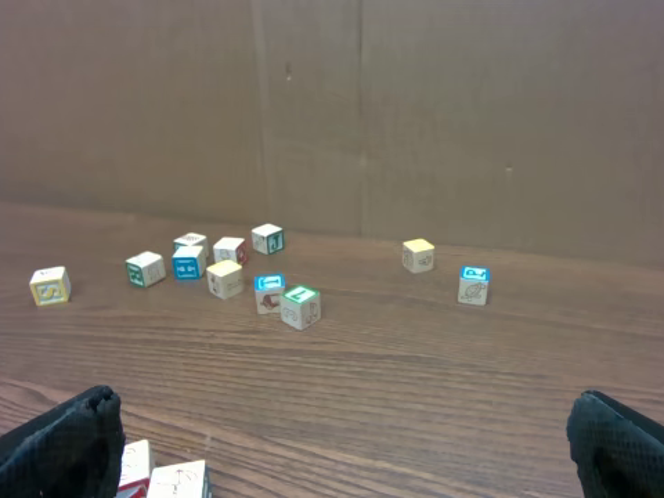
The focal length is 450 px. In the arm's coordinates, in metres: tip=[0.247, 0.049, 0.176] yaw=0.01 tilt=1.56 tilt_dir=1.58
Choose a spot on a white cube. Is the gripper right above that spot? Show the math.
White cube: pixel (475, 274)
Spot straight below the gripper: below the picture
Gap right in the picture ≈ 0.125 m
Gap up in the picture ≈ 0.354 m
Picture right, in the arm's axes = (cos(yaw), sin(yaw)) = (cos(0.01), sin(0.01)) = (1.000, 0.010)
Picture up, in the arm's axes = (-sin(yaw), cos(yaw)) = (-0.010, 1.000)
Move = gap right * picture right + gap up * picture up = 0.125 * (1.000, 0.010) + 0.354 * (-0.010, 1.000) = (0.121, 0.355) m
Goal = tip + move = (0.247, 0.049) + (0.121, 0.355) = (0.368, 0.404) m
Length of the move = sqrt(0.121^2 + 0.355^2) = 0.375 m
Lined up (within 0.02 m)? 0.375 >= 0.02, so no
